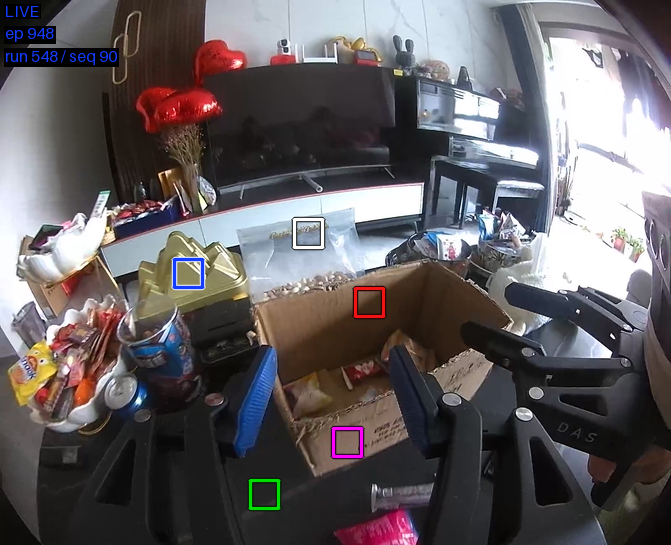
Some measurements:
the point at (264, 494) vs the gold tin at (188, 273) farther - the gold tin at (188, 273)
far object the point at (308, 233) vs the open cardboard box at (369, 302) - the point at (308, 233)
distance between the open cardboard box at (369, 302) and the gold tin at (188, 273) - 27.4 cm
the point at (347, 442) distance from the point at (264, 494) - 13.7 cm
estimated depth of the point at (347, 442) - 19.5 cm
